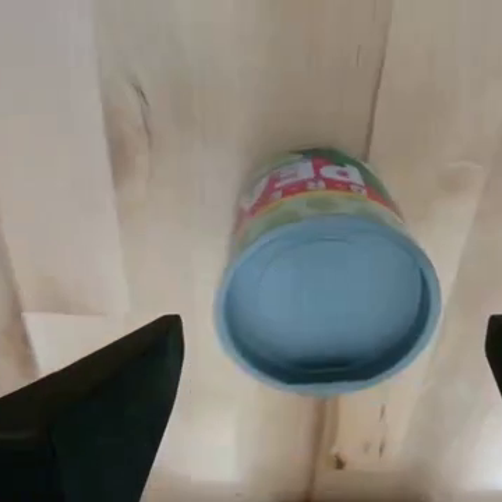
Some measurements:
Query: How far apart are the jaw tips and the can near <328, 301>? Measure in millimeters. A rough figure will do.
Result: 21
